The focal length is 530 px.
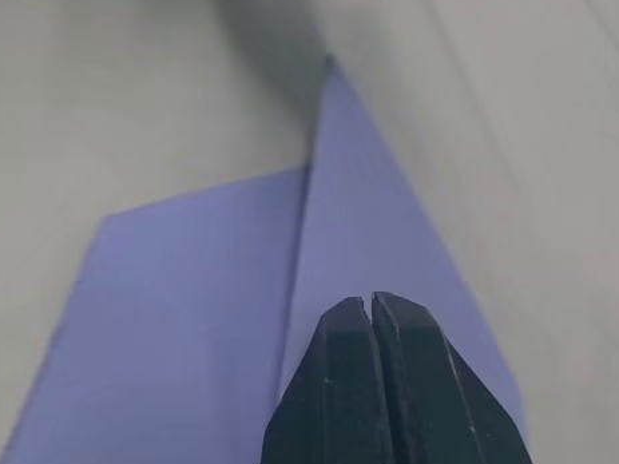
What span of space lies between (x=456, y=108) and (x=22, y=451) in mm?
195

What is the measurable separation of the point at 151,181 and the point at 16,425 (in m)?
0.069

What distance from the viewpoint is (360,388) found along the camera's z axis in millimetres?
66

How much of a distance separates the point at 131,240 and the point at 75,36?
0.272ft

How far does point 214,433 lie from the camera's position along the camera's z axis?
0.307 feet

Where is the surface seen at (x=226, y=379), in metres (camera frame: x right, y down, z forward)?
(-0.016, 0.028, 0.100)

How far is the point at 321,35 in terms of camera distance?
0.207m

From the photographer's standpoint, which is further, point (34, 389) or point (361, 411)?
point (34, 389)

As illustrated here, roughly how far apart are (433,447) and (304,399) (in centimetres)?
1.8

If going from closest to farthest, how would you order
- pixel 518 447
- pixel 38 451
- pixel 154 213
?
pixel 518 447, pixel 38 451, pixel 154 213

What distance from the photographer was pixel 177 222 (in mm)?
120

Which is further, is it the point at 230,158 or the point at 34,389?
the point at 230,158

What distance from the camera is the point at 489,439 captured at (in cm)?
6.0

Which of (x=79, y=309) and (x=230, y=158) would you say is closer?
(x=79, y=309)

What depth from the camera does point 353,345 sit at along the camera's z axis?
72 mm

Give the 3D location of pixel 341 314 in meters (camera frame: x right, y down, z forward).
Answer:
(0.005, 0.013, 0.081)

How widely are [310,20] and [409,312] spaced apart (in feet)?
0.534

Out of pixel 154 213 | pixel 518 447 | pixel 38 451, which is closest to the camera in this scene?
pixel 518 447

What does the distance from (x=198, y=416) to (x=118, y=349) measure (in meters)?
0.020

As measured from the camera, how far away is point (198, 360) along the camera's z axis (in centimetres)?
10.1

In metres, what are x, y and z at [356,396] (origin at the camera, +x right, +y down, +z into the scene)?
(0.006, 0.020, 0.064)

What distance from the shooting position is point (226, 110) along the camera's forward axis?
16.6cm

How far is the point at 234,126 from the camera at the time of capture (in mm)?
163
